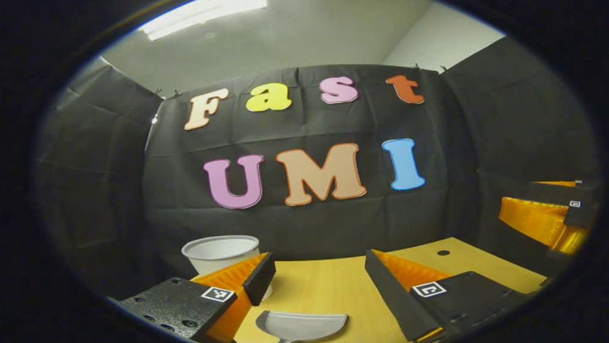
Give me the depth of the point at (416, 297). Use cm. 5.5cm
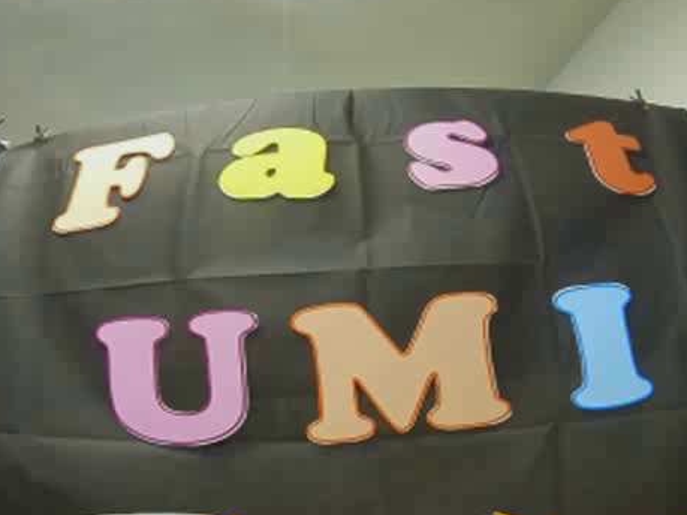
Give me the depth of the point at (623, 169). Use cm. 73.6cm
